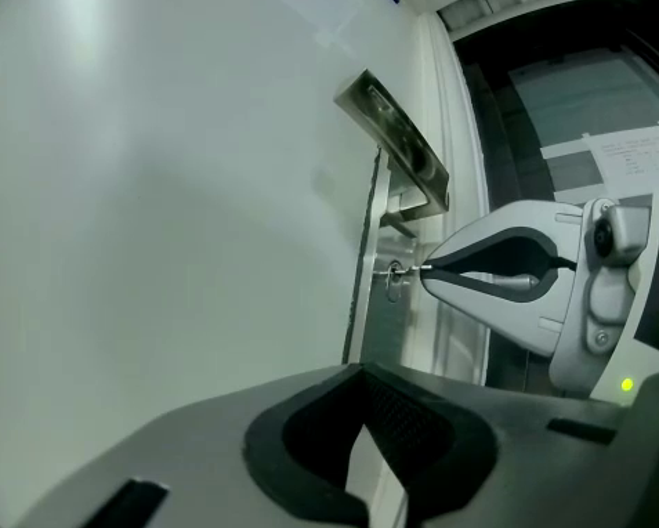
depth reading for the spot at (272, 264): 12.8 cm.
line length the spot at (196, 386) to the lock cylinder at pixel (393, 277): 16.4 cm.
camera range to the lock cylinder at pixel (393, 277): 18.1 cm.
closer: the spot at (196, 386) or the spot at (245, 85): The spot at (196, 386).
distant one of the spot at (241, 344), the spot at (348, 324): The spot at (348, 324).
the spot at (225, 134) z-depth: 11.2 cm.
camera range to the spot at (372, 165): 19.2 cm.
